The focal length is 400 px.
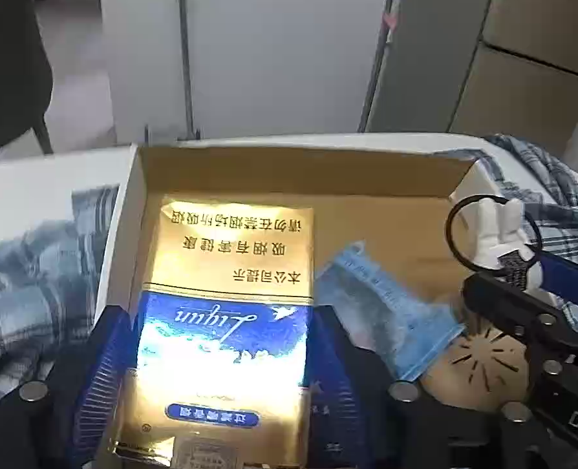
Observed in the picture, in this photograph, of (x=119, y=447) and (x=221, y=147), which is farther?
(x=221, y=147)

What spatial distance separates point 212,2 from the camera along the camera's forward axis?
41.03 inches

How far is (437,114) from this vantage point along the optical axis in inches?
40.86

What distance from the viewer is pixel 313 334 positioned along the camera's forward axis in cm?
11.4

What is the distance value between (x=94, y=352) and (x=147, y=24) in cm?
123.3

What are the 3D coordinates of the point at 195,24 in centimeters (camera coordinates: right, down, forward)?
(-27.1, -65.3, 108.4)

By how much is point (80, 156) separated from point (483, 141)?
41.2 cm

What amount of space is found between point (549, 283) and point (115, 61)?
1.301 meters

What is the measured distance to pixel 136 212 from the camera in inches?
8.38

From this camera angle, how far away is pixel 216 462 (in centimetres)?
9.6

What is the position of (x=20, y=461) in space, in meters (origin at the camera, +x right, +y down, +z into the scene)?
(-0.045, 0.042, 0.050)

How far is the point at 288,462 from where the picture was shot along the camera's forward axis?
99mm

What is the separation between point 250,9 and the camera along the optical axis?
1.085m

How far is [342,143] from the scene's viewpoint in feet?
1.102

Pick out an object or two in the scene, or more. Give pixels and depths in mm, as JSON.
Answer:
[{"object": "open cardboard box", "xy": [286, 156], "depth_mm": 243}]

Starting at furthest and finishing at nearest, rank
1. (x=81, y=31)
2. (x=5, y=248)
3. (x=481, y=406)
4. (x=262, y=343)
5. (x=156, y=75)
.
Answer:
(x=81, y=31)
(x=156, y=75)
(x=5, y=248)
(x=481, y=406)
(x=262, y=343)

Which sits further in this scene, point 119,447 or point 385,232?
point 385,232

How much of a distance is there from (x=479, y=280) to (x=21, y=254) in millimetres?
244
